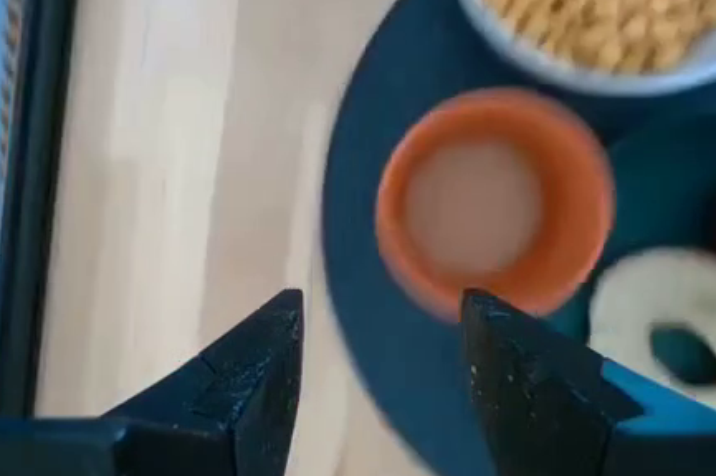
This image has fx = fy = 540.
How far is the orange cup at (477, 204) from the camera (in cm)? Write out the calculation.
Real size ≈ 8.0 cm
Opposite edges: (376, 212), (613, 194)
Apparent size = √((613 − 376)² + (212 − 194)²) = 238 px
Distance = focal length × real size ÷ apparent size = 540 × 8.0 ÷ 238 = 18.2 cm
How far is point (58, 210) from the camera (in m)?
0.33
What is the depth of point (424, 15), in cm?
28.9
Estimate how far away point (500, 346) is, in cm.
8.5
